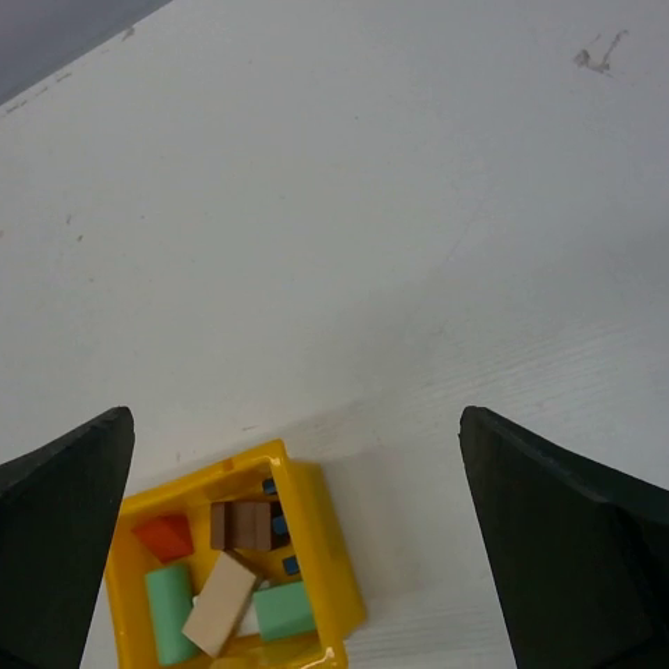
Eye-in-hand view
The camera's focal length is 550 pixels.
The yellow plastic bin seen at column 234, row 477 would linger in the frame longest under a pan in which direction, right or left?
left
Assuming grippers parked at each side edge of the image and the closer one picks things up, will the right gripper pick up the yellow plastic bin seen at column 234, row 477?
no
